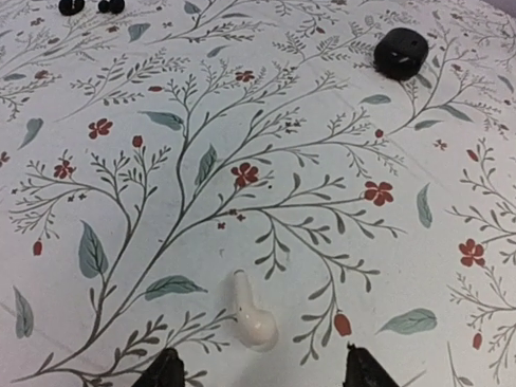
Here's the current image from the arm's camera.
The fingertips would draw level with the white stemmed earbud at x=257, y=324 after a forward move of 1.6 inches.
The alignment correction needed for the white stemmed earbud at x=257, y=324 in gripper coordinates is 0.1 inches left and 1.0 inches down.
